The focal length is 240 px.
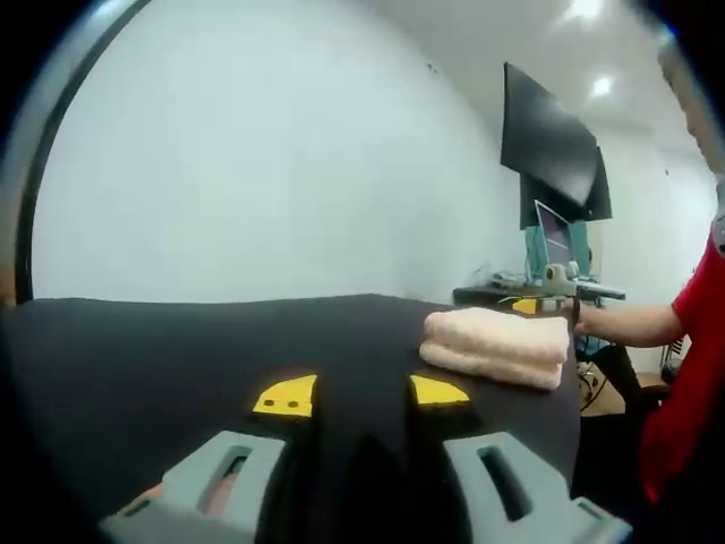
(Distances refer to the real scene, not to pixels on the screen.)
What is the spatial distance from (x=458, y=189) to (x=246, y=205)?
1131 mm

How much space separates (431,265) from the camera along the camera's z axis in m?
1.127

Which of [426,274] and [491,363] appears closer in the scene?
[491,363]

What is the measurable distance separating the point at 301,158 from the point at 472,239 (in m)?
1.123

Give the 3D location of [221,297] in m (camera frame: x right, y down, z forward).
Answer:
(-0.392, 0.066, 0.557)

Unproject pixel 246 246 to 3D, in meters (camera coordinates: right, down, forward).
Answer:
(-0.332, -0.072, 0.598)

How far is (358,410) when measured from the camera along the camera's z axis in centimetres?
16.5

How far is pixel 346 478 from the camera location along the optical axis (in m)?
0.090

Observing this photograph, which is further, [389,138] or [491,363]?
[389,138]

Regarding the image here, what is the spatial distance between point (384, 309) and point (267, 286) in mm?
338

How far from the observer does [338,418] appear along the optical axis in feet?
0.501

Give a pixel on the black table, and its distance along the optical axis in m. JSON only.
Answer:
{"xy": [170, 350], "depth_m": 0.208}

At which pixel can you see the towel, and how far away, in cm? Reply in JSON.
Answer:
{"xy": [495, 348], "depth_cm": 21.8}

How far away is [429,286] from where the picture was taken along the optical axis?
1.136 meters

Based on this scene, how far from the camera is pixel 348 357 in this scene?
0.280 m

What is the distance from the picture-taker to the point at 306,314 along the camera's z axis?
500 mm

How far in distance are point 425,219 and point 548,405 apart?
1.010 metres

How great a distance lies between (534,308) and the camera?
0.355 metres

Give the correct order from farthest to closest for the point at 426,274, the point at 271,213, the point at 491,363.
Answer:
the point at 426,274
the point at 271,213
the point at 491,363
